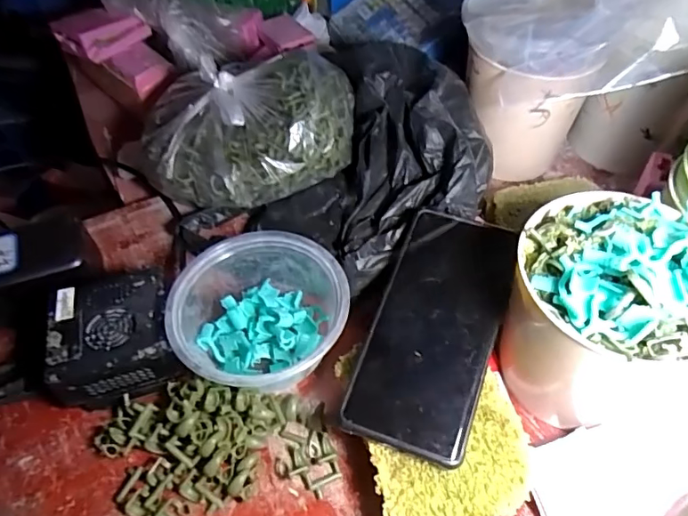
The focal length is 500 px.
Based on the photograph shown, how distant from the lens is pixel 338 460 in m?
0.32

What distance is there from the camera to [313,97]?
0.40 meters

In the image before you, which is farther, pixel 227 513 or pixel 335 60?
pixel 335 60

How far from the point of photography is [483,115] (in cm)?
43.5

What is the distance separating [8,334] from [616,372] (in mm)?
438

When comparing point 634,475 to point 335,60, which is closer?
point 634,475

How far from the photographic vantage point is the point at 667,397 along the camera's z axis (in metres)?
0.32

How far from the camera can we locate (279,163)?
1.303 ft

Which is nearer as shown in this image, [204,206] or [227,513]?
[227,513]

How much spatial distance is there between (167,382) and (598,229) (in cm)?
28.8

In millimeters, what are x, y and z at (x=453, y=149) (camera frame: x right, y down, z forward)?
(83, -82, 373)

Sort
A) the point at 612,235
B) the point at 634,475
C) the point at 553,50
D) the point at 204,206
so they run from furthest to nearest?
the point at 204,206 > the point at 553,50 > the point at 634,475 > the point at 612,235

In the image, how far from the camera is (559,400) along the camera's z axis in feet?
1.06

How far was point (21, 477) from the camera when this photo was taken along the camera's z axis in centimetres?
32.6

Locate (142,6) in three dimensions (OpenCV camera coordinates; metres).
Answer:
(-0.220, -0.276, 0.561)

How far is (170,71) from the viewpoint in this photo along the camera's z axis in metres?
0.54

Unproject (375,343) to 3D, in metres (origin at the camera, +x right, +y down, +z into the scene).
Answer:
(0.020, 0.054, 0.311)

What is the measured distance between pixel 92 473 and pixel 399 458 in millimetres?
196

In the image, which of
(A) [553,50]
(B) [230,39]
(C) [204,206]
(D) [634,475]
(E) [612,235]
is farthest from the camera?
(B) [230,39]

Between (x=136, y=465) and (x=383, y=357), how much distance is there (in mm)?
174

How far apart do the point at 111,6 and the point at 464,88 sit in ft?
1.30

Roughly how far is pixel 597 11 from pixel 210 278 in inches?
13.75

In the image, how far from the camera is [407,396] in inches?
11.60
